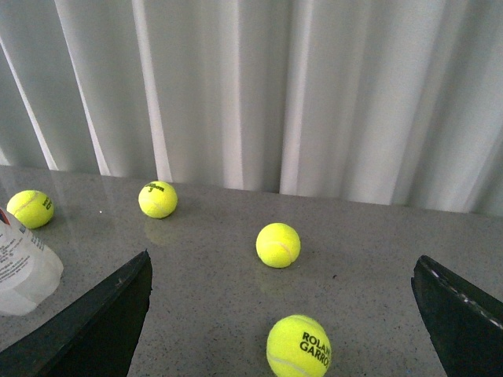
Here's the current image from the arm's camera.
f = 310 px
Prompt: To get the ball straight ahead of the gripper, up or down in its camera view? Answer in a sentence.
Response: As shown by the wrist cam, the gripper reaches the ball in aim by moving down.

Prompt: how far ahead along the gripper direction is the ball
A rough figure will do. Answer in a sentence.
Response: Along the gripper's pointing direction, the ball lies ahead of the fingertips by 12cm.

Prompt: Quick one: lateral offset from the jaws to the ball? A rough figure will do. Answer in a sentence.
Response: Seen from the wrist camera, the ball is offset from the fingertips by 4cm right.

